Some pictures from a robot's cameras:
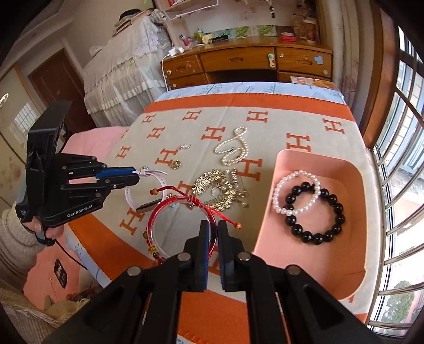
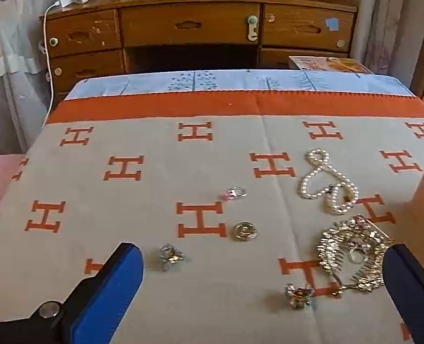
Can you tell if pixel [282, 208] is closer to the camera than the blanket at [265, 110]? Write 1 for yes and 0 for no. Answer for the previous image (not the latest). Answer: 1
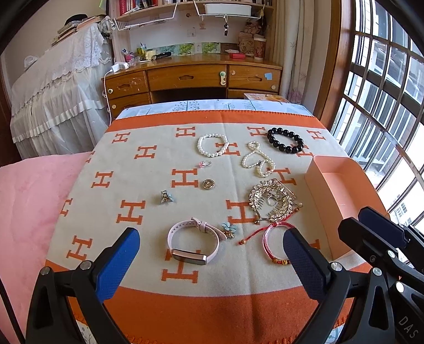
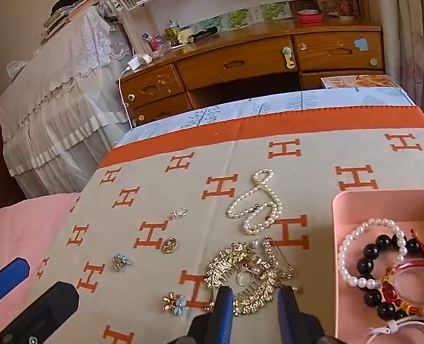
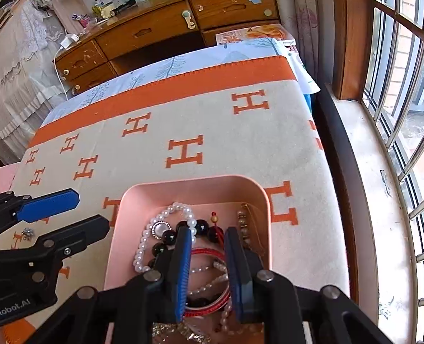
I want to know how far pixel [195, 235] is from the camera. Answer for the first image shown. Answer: 21.9 cm
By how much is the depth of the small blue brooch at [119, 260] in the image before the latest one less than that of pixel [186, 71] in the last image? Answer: 8.4 cm
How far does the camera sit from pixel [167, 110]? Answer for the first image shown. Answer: 46.6 cm
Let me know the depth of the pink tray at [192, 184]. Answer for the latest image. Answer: 18.3 cm
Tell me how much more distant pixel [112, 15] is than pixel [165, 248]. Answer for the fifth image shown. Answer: 80.6 cm
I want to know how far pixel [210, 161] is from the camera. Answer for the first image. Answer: 29.0 cm
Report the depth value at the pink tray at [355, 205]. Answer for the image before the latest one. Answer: 20.5 cm
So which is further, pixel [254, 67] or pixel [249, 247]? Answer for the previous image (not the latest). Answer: pixel [254, 67]
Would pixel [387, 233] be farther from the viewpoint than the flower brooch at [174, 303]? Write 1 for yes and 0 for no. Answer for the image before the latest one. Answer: 0
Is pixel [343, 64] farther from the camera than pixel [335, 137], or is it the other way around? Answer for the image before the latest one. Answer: pixel [343, 64]
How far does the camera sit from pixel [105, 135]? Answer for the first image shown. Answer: 85.3 cm
